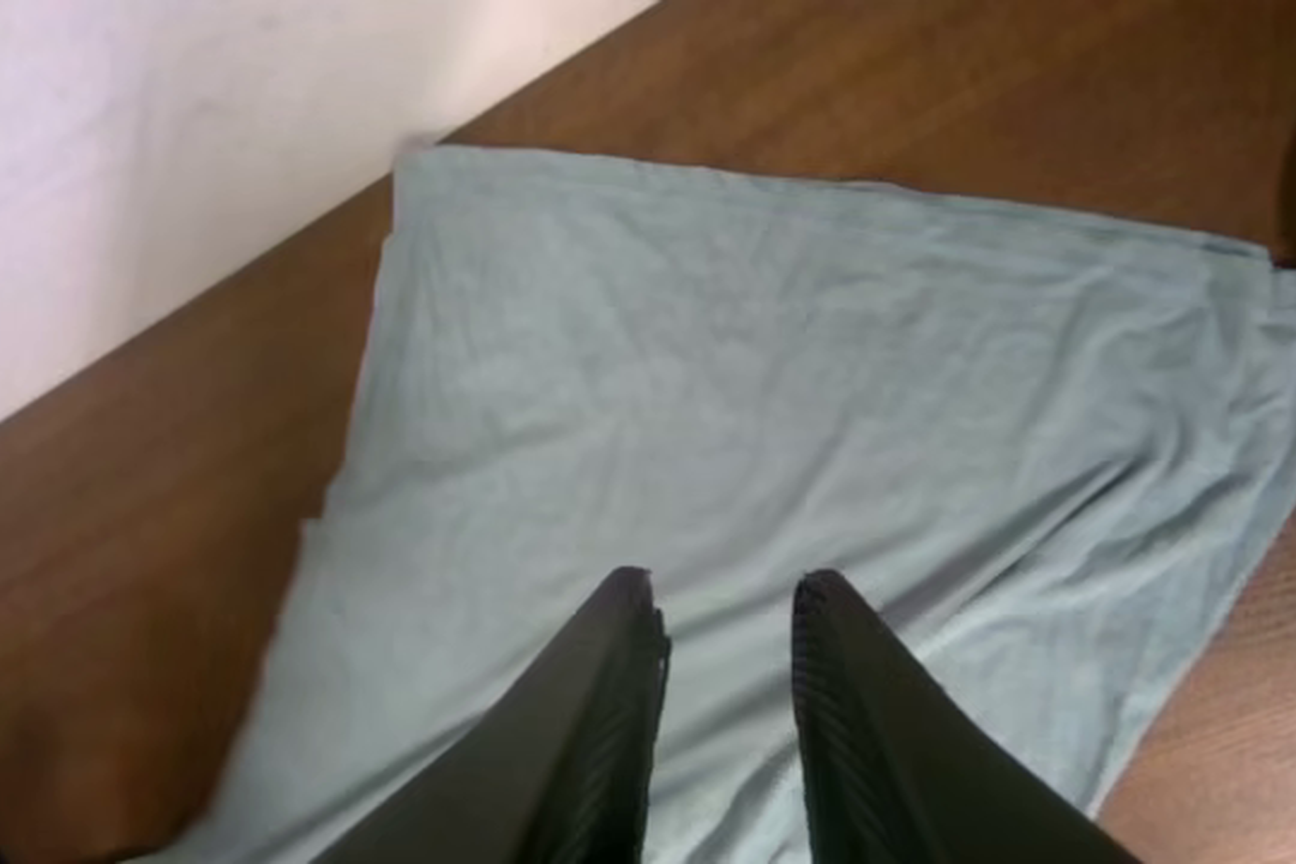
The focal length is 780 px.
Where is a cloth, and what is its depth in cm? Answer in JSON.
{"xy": [726, 380], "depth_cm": 39.6}
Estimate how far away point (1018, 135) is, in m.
0.373
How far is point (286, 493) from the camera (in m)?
0.457
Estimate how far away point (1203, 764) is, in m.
0.322
